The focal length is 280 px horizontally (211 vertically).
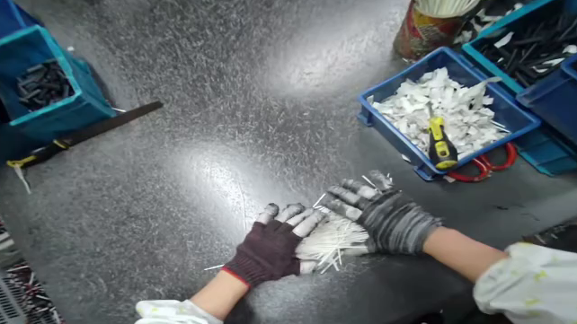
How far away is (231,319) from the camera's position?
0.384 m

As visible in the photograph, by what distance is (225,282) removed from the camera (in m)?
0.340

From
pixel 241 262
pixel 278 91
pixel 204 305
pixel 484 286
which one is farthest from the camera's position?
pixel 278 91

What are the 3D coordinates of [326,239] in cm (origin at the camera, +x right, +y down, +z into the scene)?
(5.9, 15.9, 42.0)

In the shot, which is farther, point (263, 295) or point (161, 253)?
point (161, 253)

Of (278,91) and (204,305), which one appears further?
(278,91)

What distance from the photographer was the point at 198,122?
1.769ft

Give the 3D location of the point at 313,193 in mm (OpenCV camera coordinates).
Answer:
(39, 70, 464)

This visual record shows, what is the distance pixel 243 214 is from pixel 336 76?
0.350m

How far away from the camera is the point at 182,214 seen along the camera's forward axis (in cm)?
46.7

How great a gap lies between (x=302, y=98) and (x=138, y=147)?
0.312 m

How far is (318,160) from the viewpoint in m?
0.493

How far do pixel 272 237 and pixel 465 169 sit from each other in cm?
33.6

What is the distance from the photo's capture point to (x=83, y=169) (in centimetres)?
51.9

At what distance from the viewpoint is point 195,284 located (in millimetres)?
412

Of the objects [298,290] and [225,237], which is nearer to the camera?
[298,290]

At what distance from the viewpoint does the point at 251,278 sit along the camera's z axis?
1.155 ft

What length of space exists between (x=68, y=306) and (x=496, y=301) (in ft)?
2.050

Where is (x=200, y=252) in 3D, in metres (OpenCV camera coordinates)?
(-0.147, 0.197, 0.433)

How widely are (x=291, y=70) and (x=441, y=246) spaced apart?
0.450 metres

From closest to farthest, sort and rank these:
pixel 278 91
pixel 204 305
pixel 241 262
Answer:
pixel 204 305, pixel 241 262, pixel 278 91

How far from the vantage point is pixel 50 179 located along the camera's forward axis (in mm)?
516

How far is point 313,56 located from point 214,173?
0.321m
